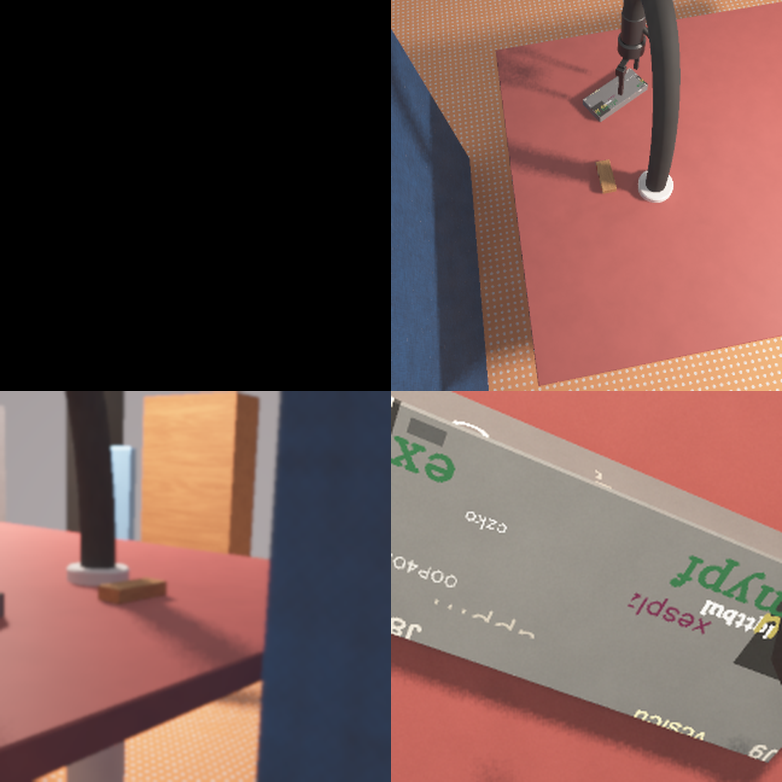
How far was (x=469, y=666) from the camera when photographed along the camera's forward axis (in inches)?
9.51

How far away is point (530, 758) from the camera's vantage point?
27.1cm

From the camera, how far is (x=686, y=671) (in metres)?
0.209

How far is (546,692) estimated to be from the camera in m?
0.249

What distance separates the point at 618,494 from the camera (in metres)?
0.172
